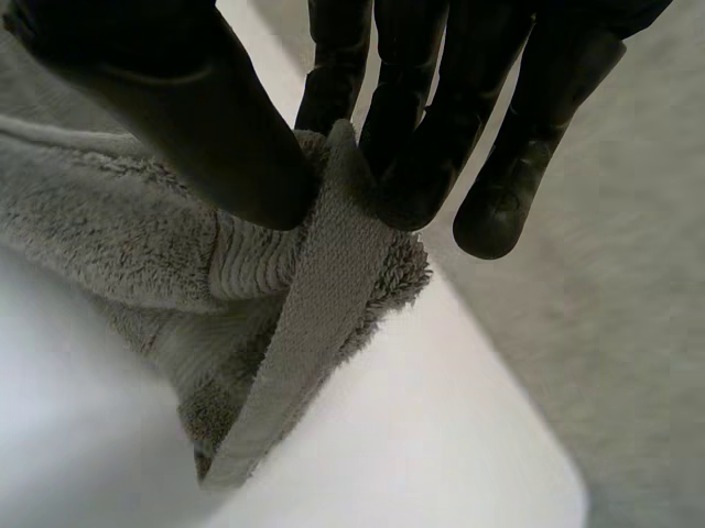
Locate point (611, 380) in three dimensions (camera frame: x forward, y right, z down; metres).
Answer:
(0.590, 0.361, 0.165)

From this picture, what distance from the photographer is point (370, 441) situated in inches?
18.10

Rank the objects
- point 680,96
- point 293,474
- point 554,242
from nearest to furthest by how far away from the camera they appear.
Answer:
point 293,474 < point 680,96 < point 554,242

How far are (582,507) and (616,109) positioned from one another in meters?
0.535

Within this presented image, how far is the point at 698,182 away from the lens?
505 millimetres

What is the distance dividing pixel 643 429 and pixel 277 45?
84.0 cm

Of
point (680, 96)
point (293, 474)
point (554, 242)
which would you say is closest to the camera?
point (293, 474)

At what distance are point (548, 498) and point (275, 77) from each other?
0.744 m

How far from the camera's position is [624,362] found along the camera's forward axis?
0.578m

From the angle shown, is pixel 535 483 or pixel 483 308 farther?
pixel 483 308

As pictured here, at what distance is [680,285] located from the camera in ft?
1.742

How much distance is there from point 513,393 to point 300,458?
37.0cm

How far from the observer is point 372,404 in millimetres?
486

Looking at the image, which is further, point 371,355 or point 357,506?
point 371,355

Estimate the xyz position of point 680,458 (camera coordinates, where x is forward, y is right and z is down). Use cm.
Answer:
(56.0, 43.2, 25.8)

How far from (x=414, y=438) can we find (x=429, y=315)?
0.607 ft

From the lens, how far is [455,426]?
1.760 feet

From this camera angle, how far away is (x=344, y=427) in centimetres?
45.2

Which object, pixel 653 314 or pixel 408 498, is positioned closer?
pixel 408 498

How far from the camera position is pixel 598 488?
622 mm

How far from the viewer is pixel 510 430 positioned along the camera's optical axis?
590 mm

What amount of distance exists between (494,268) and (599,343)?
0.569 feet

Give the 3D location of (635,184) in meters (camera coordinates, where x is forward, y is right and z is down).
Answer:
(0.539, 0.359, -0.096)
